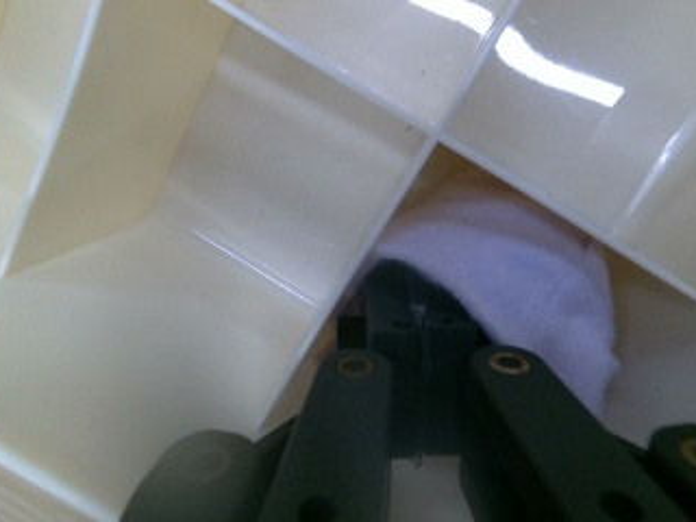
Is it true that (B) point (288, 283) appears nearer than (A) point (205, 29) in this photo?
No

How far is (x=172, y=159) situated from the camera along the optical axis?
0.129 m

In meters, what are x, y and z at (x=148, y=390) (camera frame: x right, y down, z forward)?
(-0.036, 0.023, 0.086)

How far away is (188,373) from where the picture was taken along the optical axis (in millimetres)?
94

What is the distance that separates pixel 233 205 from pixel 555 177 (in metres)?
0.084

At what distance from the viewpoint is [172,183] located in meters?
0.131

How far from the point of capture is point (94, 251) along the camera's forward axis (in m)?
0.111

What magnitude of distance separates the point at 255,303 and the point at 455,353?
0.206 ft

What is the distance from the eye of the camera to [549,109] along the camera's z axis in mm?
112

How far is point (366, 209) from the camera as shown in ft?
0.409

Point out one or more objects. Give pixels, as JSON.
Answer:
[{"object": "thin dividers", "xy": [379, 229]}, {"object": "bunched white cloth", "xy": [531, 279]}]

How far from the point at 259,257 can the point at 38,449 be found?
0.243 feet

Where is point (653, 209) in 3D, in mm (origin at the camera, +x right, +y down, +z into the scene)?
(73, -12, 111)

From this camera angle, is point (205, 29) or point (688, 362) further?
point (205, 29)

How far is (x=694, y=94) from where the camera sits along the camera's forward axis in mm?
106

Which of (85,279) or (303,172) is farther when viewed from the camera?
(303,172)

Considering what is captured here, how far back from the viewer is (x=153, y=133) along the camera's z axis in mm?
112

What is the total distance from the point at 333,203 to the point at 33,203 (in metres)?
0.066
